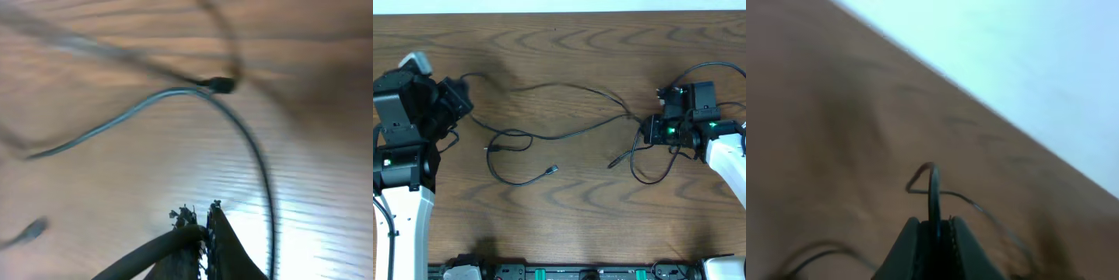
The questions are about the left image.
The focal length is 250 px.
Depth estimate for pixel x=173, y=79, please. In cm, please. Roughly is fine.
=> 19 cm
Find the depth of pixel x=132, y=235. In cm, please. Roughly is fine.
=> 22 cm
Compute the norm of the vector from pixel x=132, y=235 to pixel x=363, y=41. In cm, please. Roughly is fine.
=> 22 cm
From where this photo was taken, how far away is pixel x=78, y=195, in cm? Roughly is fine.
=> 25 cm
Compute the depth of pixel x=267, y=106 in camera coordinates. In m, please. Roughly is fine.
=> 0.16 m
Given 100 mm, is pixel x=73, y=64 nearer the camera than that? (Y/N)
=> N
